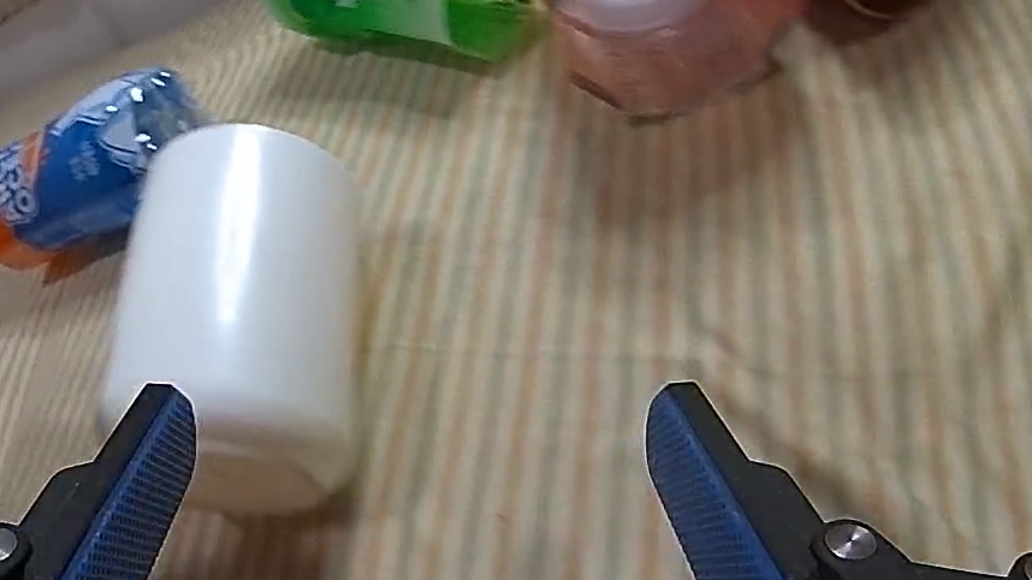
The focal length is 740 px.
Input: will need to grip the plain white cup at [238, 279], how wide is it
Output: about 6.5 cm
Input: Checking: how far is the plain white cup at [238, 279] from my camera right now?
Output: about 18.0 cm
